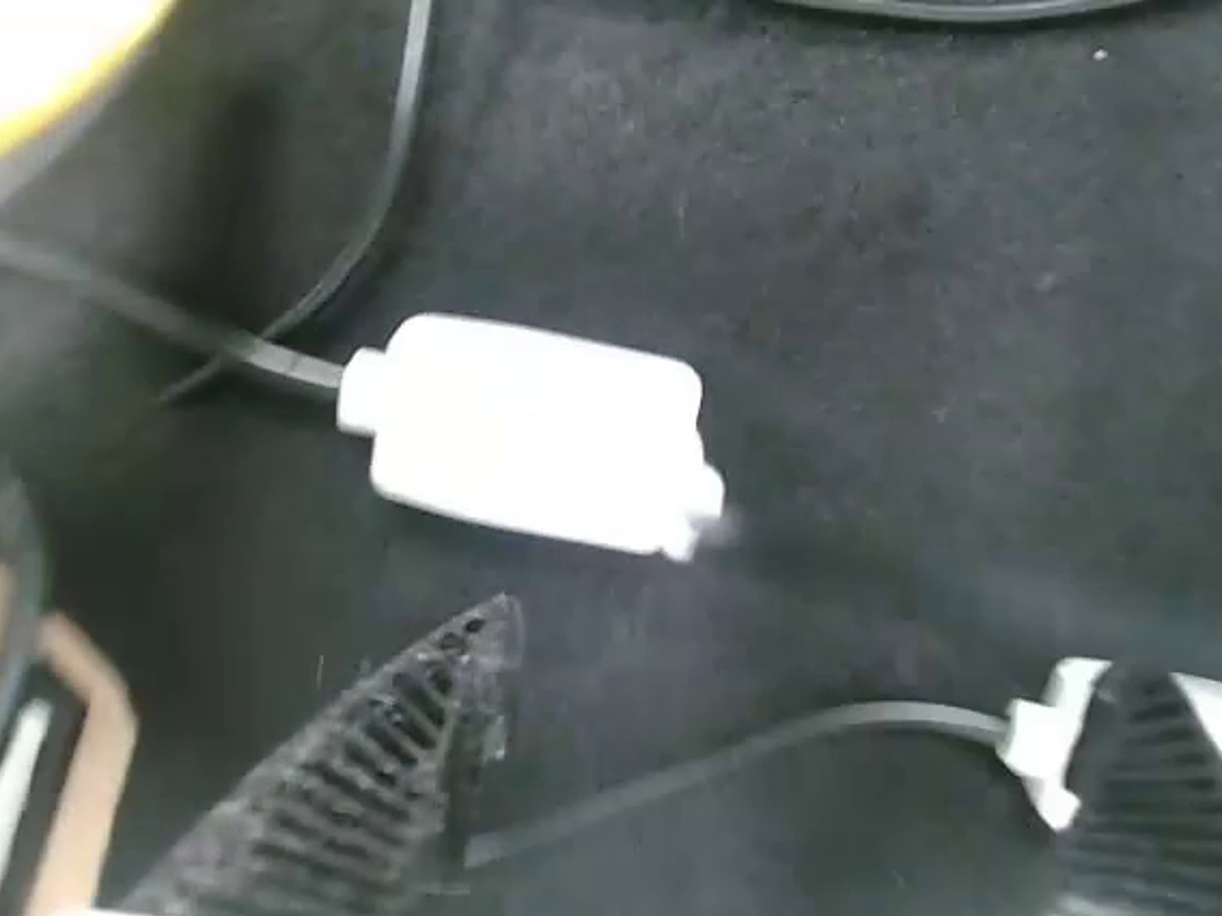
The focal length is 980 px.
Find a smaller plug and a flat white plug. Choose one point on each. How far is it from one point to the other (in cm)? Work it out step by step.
Smaller plug: pixel (1044, 731), depth ≈ 16.8 cm
Flat white plug: pixel (533, 432), depth ≈ 15.2 cm
Offset across the image ≈ 10.0 cm
Depth offset = 16.8 - 15.2 = 1.6 cm
Straight-line distance = sqrt(offset across the image^2 + depth offset^2) = sqrt(10.0^2 + 1.6^2) = 10.1 cm
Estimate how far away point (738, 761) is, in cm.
18.0
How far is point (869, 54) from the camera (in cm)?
15.3
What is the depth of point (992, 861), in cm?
18.2
